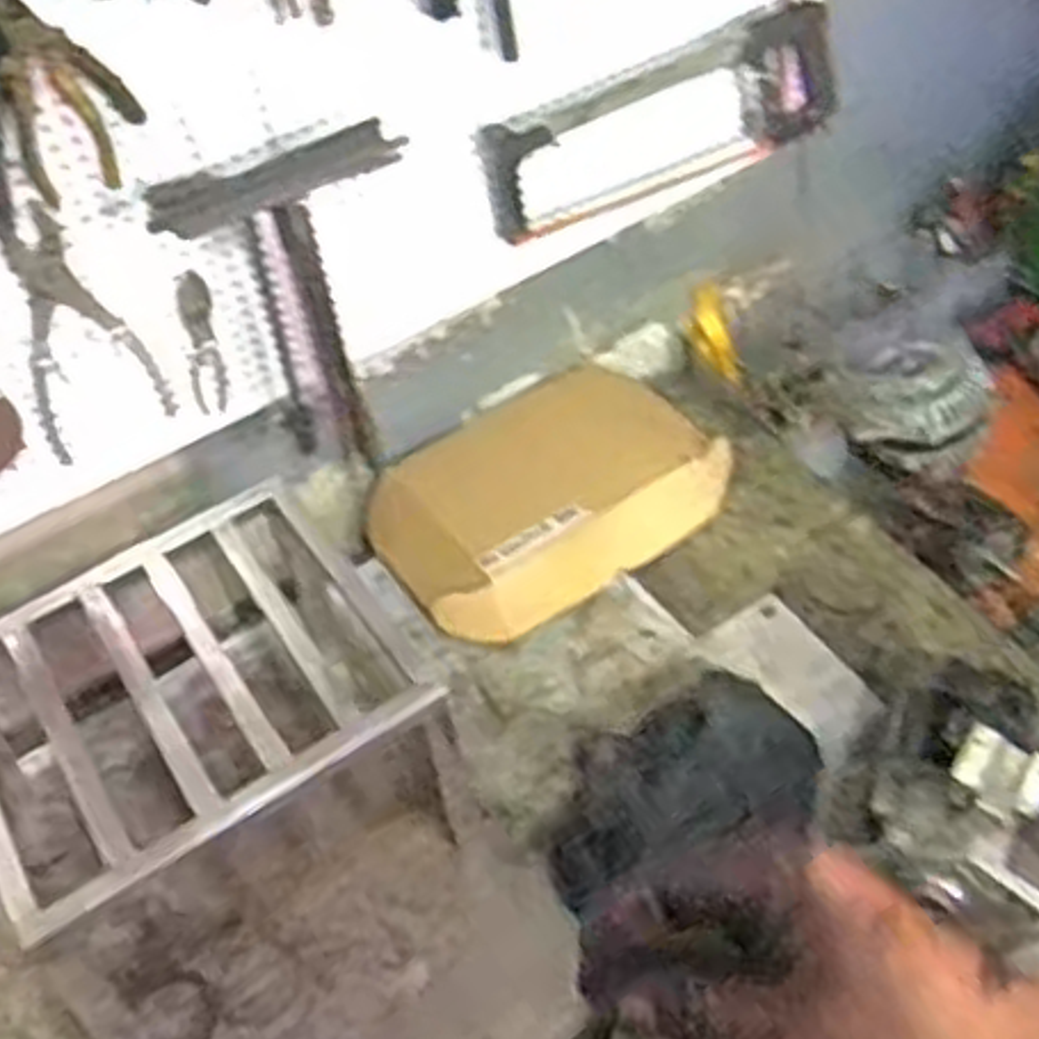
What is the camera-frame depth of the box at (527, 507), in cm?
141.8
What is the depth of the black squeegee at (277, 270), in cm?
115.2
